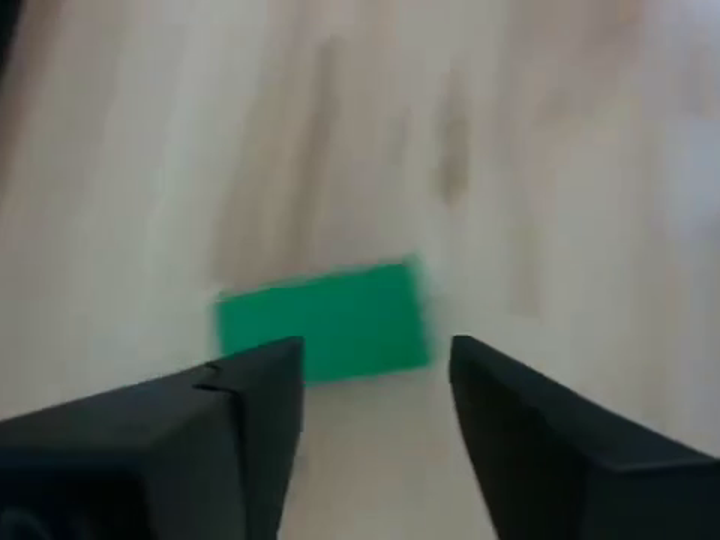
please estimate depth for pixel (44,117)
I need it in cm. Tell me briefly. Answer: From where the picture was taken, pixel (44,117) is about 14.4 cm away.
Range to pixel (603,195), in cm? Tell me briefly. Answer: Pixel (603,195) appears at a camera distance of 17.8 cm.
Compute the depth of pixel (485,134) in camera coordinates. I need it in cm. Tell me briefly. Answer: The camera sees pixel (485,134) at a depth of 17.3 cm.
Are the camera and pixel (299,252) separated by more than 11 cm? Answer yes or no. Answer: yes
